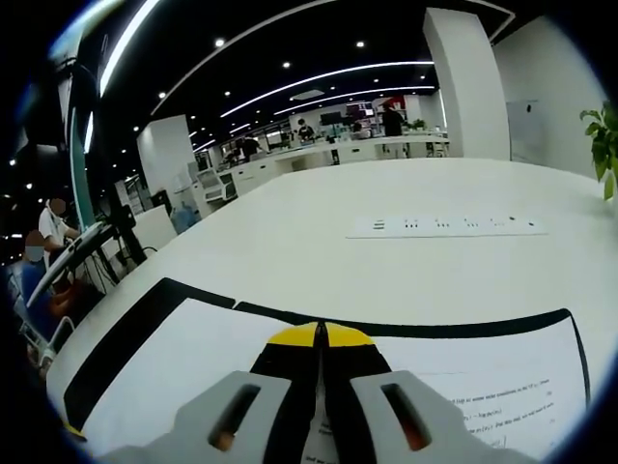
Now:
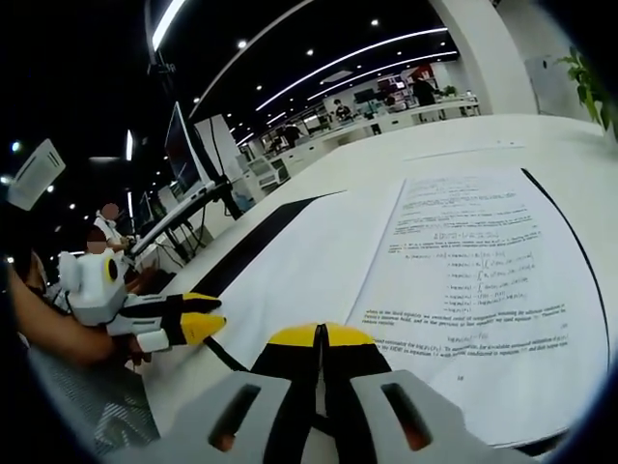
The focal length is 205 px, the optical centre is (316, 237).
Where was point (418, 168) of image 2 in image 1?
[373, 278]
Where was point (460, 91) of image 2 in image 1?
[429, 125]
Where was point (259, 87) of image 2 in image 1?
[227, 93]
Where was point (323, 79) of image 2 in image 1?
[293, 95]
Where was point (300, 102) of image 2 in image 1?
[266, 116]
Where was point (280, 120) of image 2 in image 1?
[243, 131]
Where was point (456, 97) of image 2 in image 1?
[424, 131]
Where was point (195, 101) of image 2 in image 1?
[161, 96]
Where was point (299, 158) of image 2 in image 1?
[249, 175]
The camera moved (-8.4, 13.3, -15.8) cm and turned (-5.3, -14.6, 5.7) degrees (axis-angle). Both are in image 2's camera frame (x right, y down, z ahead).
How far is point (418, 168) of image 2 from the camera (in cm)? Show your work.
Same point in image 1: (373, 278)
Lens distortion: too large to triangulate
Estimated depth ≈ 31.1 cm
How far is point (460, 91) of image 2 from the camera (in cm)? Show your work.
Same point in image 1: (429, 125)
Lens distortion: too large to triangulate
Estimated depth ≈ 344.5 cm
